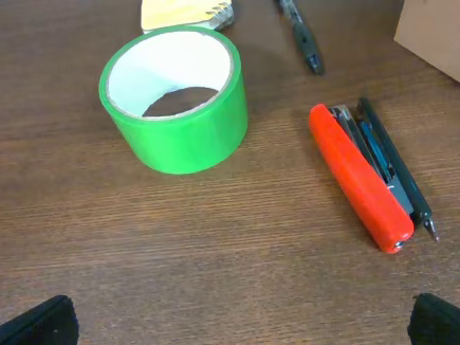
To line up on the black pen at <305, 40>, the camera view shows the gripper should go up.
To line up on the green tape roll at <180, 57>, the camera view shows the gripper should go up.
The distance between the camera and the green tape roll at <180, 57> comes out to 25 centimetres.
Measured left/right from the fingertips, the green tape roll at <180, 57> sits 5 centimetres left.
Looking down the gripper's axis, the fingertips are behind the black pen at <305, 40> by 24 centimetres.
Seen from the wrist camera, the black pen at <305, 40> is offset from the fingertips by 5 centimetres right.
